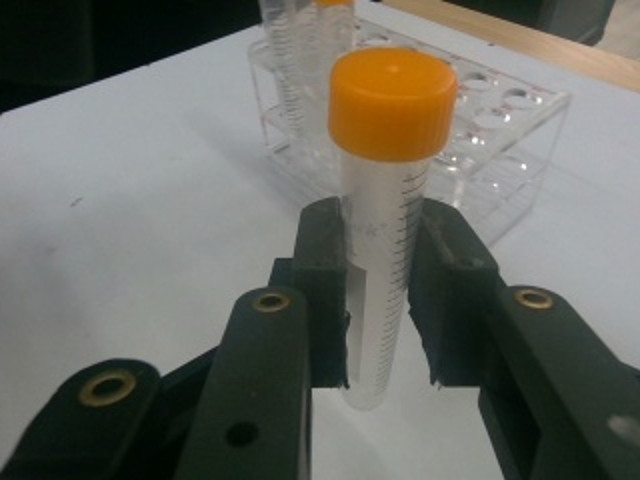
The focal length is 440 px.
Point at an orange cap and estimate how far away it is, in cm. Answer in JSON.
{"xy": [395, 85], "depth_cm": 5.9}
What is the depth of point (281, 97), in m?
0.26
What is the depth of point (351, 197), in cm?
7.4
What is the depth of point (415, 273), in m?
0.09
